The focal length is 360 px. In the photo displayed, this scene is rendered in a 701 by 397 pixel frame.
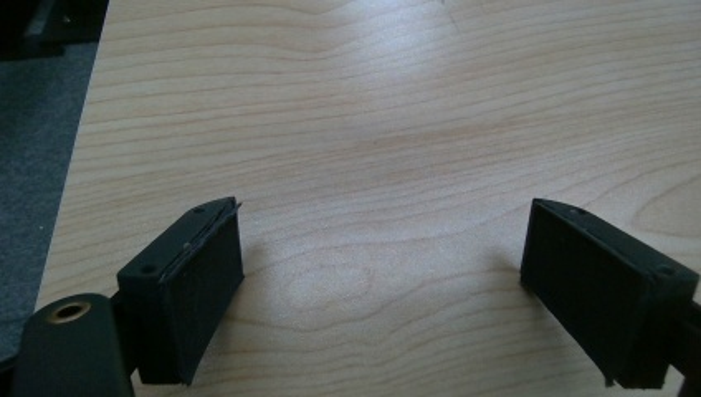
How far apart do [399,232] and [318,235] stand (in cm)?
2.4

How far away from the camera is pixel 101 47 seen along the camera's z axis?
0.146 meters

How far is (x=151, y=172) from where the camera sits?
0.118 metres

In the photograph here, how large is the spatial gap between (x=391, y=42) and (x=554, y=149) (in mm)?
76

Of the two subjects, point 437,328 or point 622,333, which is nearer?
point 622,333

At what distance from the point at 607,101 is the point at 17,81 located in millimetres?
1663

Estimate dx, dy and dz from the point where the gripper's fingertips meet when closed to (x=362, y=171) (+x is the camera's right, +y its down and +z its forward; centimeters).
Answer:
(-0.6, -1.7, 0.5)

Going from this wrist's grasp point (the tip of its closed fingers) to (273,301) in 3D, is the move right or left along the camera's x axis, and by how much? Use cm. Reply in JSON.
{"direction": "left", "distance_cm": 3.1}

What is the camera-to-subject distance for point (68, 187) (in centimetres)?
11.6

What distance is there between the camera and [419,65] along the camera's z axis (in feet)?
0.464

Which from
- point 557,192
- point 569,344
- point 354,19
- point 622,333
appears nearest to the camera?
point 622,333

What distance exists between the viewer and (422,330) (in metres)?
0.096

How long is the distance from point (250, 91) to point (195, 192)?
0.045 m

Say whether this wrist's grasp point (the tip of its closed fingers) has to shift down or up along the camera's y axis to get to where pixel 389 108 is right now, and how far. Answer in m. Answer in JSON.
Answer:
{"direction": "up", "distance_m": 0.040}

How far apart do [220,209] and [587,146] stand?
121 millimetres

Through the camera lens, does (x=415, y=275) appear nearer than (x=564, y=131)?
Yes

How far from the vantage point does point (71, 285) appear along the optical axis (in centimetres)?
10.1

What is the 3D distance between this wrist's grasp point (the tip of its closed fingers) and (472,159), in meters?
0.038

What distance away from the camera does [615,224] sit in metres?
0.109

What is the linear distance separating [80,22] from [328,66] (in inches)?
66.84

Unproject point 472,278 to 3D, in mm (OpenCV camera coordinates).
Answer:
(35, 23, 102)

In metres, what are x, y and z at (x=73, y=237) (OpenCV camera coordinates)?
(-0.084, 0.012, 0.108)

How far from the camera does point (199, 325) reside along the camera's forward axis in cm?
7.0

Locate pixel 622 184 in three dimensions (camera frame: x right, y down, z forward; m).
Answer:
(0.089, -0.005, 0.116)

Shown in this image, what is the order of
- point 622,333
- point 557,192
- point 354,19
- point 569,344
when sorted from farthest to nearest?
point 354,19 → point 557,192 → point 569,344 → point 622,333

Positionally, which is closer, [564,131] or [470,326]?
[470,326]

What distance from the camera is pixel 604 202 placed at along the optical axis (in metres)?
0.113
